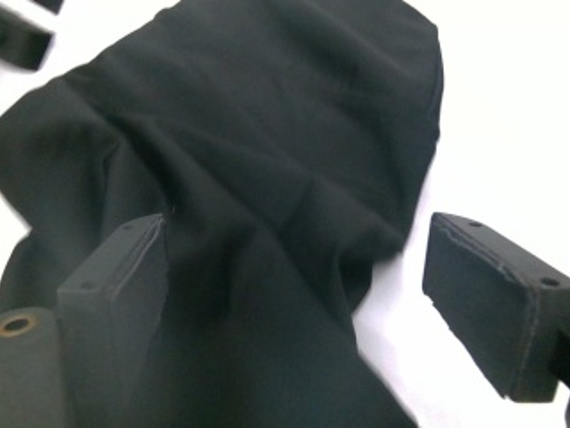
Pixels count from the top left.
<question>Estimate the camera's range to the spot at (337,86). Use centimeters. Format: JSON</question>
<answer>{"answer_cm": 21}</answer>
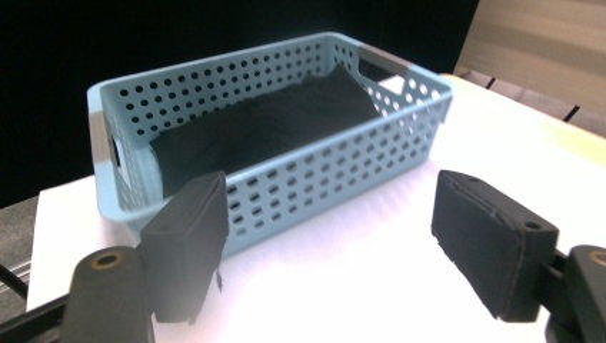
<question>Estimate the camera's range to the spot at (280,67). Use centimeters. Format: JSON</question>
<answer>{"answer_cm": 39}</answer>
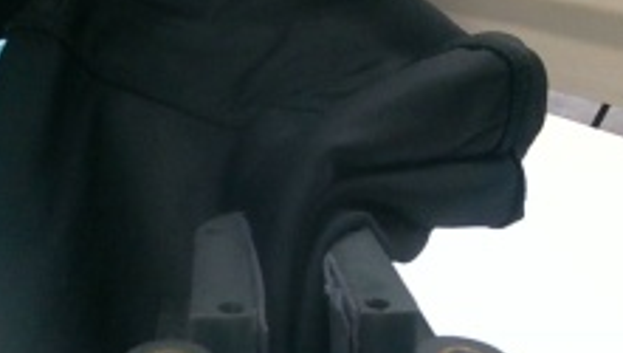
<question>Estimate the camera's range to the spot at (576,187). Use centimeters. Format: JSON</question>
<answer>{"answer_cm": 42}</answer>
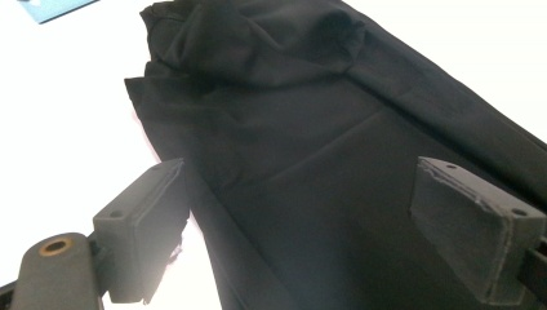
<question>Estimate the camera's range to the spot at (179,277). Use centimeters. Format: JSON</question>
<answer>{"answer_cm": 14}</answer>
